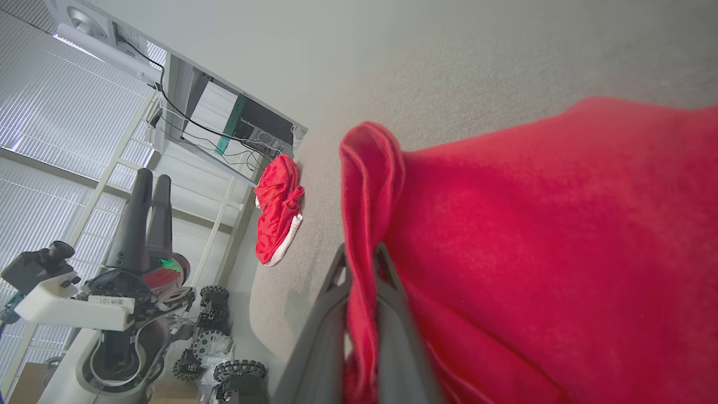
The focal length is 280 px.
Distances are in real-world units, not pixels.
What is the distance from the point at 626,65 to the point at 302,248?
0.343m

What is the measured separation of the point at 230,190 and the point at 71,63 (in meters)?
1.210

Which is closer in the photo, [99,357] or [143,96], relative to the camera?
[99,357]

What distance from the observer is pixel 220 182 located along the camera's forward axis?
84.48 inches

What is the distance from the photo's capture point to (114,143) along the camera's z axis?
175.1cm

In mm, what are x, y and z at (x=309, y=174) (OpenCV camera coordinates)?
(-82, -82, 458)

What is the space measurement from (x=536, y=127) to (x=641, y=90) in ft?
0.146

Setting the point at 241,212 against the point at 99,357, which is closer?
the point at 99,357

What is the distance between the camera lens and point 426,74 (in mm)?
266

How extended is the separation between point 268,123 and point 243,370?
3.904ft

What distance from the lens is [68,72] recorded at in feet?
5.282

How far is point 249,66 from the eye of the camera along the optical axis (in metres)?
0.828

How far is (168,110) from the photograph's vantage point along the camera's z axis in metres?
1.116

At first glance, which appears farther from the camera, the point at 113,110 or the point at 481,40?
the point at 113,110

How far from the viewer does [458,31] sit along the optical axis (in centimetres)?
25.1

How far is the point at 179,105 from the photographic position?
112.8 centimetres

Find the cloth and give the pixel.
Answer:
(533,252)

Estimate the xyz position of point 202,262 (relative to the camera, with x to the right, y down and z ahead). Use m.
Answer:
(-1.196, 0.291, 2.088)
